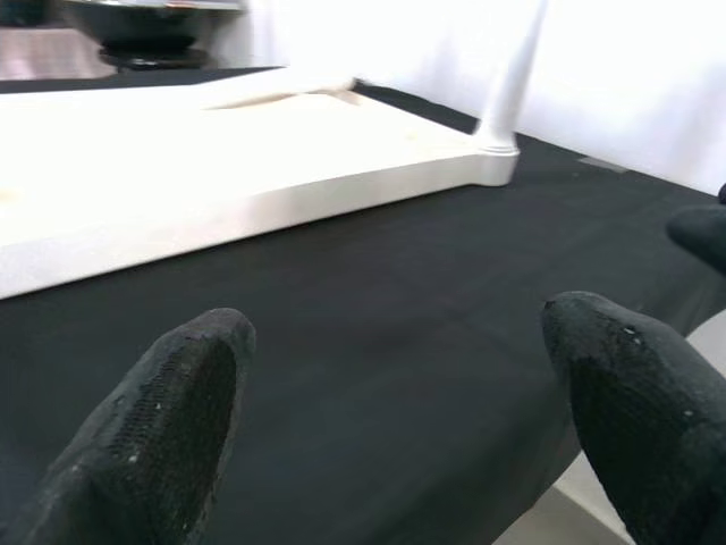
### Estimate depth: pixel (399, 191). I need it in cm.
43.0

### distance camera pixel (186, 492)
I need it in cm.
6.8

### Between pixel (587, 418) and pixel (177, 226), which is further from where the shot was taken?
pixel (177, 226)

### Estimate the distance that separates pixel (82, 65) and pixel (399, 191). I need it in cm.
117.6

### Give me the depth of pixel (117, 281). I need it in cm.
28.2

